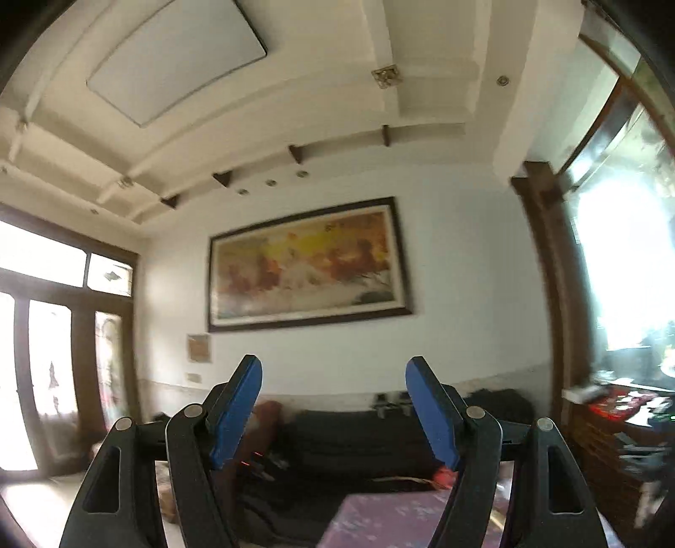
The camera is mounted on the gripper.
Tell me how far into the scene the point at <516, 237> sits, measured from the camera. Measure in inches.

70.2 in.

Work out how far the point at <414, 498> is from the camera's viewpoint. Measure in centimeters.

72.6 cm.

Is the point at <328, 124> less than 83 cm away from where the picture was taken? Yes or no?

No.

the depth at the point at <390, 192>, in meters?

2.131 m.

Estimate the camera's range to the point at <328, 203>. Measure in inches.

88.8 in.

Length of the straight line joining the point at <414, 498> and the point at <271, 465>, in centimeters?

105.1 cm.

